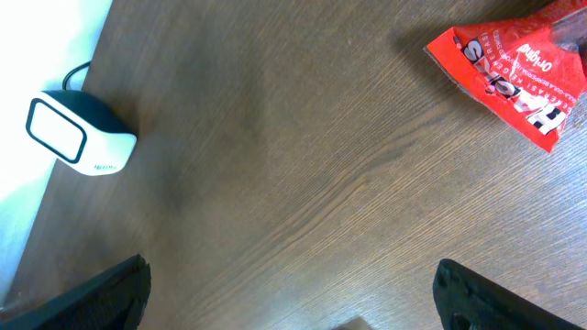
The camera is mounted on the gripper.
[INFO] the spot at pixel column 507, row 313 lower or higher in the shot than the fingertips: lower
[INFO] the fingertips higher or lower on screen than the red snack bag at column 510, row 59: lower
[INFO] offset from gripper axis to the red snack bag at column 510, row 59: right: 15 centimetres and up: 5 centimetres
